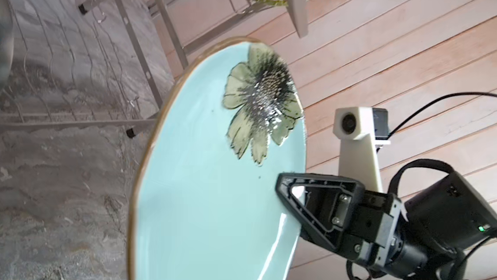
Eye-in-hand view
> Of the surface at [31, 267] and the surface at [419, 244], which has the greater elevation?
surface at [419, 244]
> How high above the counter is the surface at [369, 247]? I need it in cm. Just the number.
28.8
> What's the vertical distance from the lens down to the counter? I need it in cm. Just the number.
29.0
